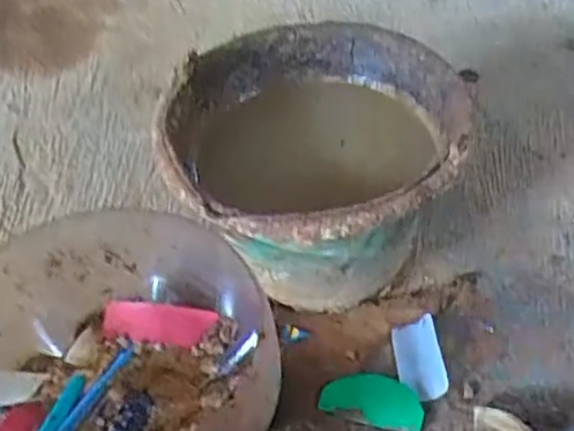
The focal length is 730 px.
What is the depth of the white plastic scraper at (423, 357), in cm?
62.6
